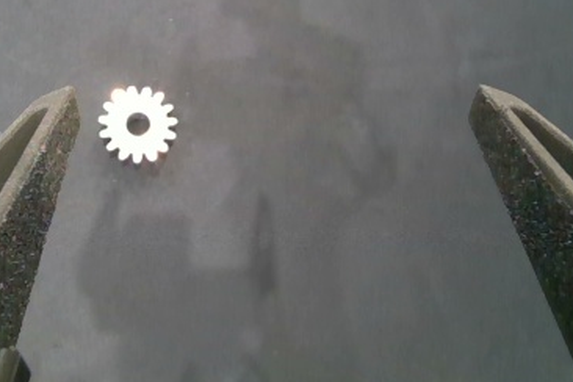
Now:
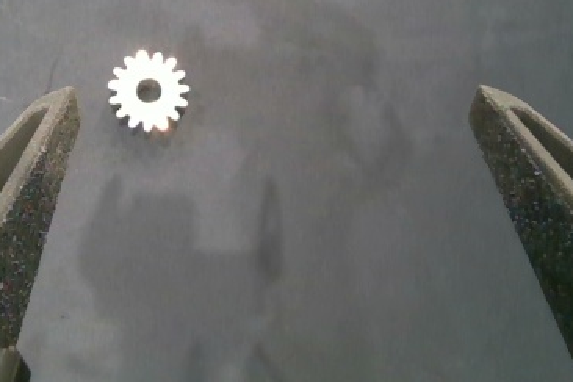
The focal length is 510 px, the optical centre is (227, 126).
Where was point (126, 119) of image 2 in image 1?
[116, 152]
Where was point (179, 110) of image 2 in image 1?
[168, 142]
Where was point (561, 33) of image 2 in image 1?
[535, 61]
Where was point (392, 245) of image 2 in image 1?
[376, 269]
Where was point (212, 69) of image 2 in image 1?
[199, 101]
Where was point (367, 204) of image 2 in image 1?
[351, 229]
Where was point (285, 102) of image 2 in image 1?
[271, 132]
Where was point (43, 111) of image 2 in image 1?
on the gripper
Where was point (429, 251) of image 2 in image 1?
[413, 274]
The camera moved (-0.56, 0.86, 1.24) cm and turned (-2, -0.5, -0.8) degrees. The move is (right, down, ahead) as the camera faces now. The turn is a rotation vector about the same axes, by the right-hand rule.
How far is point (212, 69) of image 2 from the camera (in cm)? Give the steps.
In image 1: (199, 101)
Lens distortion: small
With the camera's turn undone = (199, 101) rotated by (2, 0.5, 0.8) degrees = (204, 83)
Parallax in y = 83 − 69 = 14 px
Pixels from centre = 83 − 126 = -43 px
Depth = (focal length × move down − pixels from centre × move ahead) ÷ parallax = (510 × 0.86 − (-43) × 1.24) ÷ 14 = (438.6 − (-53.32)) ÷ 14 = 491.92 ÷ 14 = 35.1 cm
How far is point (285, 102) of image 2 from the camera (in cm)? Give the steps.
In image 1: (271, 132)
Lens distortion: small
With the camera's turn undone = (271, 132) rotated by (2, 0.5, 0.8) degrees = (276, 115)
Parallax in y = 115 − 102 = 13 px
Pixels from centre = 115 − 126 = -11 px
Depth = (focal length × move down − pixels from centre × move ahead) ÷ parallax = (510 × 0.86 − (-11) × 1.24) ÷ 13 = (438.6 − (-13.64)) ÷ 13 = 452.24 ÷ 13 = 34.8 cm
